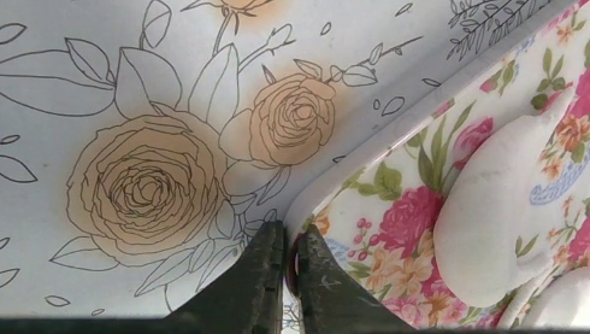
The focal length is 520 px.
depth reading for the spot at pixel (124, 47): 11.0 centimeters
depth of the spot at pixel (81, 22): 10.4 centimeters
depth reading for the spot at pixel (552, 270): 22.7 centimeters
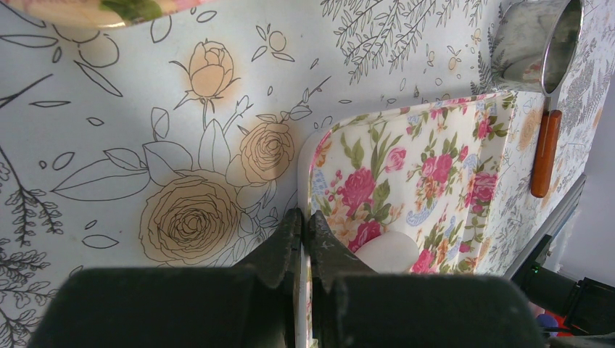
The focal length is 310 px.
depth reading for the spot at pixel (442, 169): 22.9 centimeters
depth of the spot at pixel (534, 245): 52.5 centimeters
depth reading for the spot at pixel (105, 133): 9.3 centimeters
